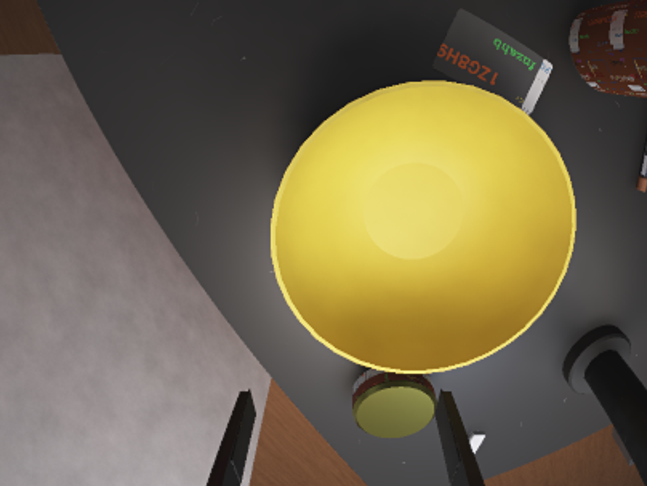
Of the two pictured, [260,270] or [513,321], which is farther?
[260,270]

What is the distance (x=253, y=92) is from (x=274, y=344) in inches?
8.81

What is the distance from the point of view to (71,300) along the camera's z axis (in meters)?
0.49

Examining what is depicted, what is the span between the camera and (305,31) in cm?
23.8

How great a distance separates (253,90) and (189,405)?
601 mm

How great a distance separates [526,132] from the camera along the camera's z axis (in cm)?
19.5

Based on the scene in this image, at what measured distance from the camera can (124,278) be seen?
635 mm

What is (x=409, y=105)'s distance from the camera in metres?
0.21

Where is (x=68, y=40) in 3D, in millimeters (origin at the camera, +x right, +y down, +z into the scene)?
(-222, -183, 238)

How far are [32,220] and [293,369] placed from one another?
19.48 inches

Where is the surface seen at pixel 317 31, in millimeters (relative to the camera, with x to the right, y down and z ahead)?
(-6, -153, 238)

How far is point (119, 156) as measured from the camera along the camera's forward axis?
278 mm

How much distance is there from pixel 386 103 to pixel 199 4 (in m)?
0.17

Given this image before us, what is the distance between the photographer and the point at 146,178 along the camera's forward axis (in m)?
0.28

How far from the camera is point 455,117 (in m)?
0.22
